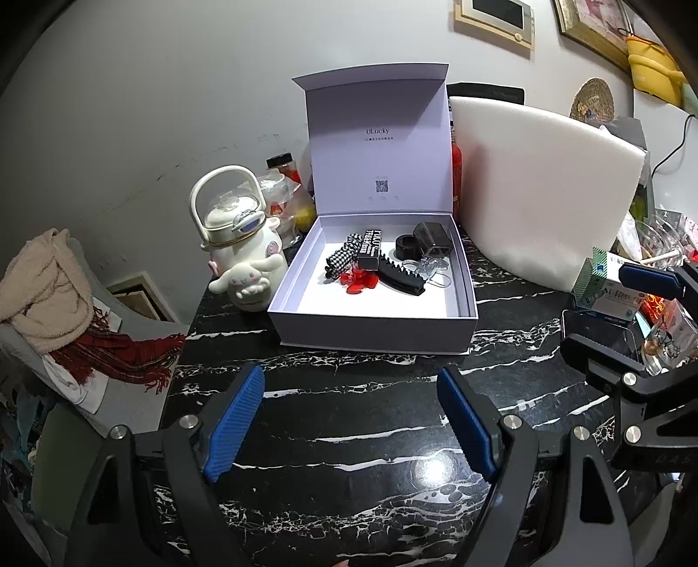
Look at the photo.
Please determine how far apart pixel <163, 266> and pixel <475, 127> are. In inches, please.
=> 35.9 in.
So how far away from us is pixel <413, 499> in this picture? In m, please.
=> 0.175 m.
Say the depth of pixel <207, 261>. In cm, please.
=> 72.4 cm.
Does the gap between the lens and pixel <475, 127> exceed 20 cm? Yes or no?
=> Yes.
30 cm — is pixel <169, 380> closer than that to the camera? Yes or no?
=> No.
